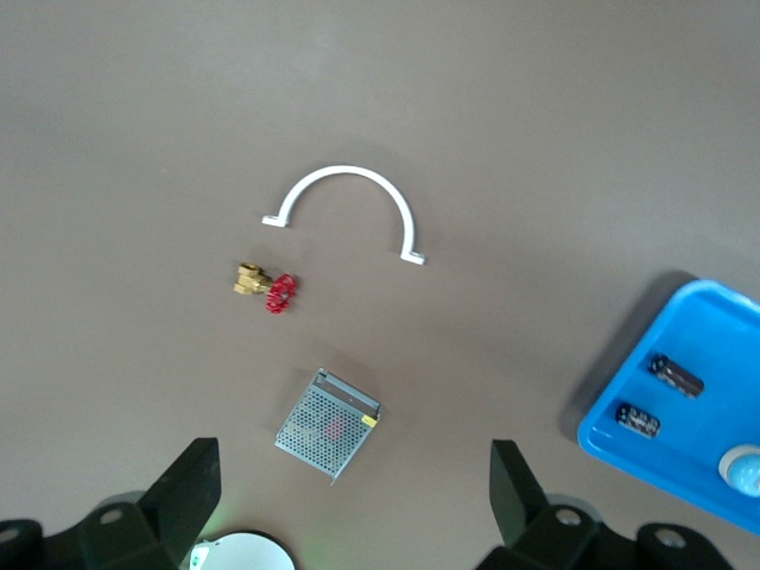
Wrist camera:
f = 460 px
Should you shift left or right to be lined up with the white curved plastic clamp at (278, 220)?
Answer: left
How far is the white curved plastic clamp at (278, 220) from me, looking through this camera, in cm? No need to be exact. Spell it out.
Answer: fifty-five centimetres
